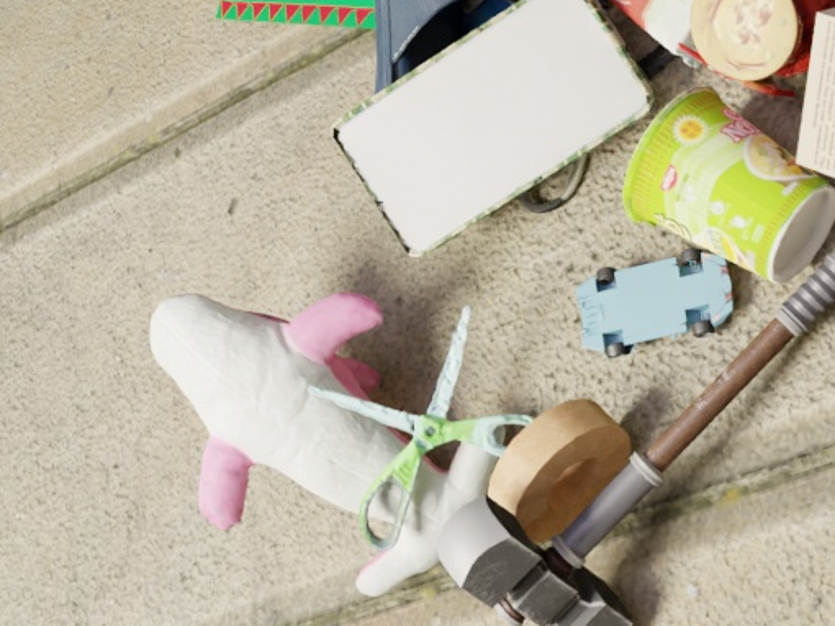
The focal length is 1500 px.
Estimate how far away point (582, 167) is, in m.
1.055
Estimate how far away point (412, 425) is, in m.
0.992
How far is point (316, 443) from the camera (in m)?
0.997
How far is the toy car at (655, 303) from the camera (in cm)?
98.5
